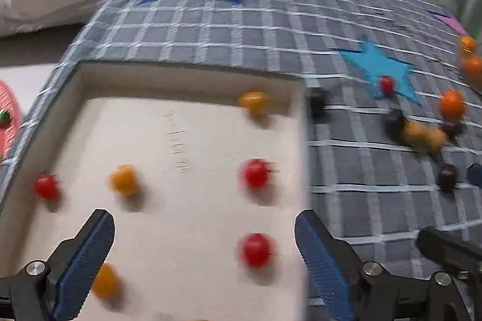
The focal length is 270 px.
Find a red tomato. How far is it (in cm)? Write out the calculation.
Pixel: (256, 174)
Endpoints: (250, 160), (263, 186)
Size in pixels = sqrt((263 - 250)^2 + (186 - 160)^2) = 29 px
True size: about 2.0 cm
Distance = focal length * true size / size in pixels = 270 * 2.0 / 29 = 18.6 cm
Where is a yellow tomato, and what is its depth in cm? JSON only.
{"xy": [123, 180], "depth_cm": 17.7}
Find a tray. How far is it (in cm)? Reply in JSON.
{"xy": [300, 147], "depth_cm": 18.8}
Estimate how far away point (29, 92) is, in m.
1.038
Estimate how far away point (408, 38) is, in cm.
31.8
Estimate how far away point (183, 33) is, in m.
0.307
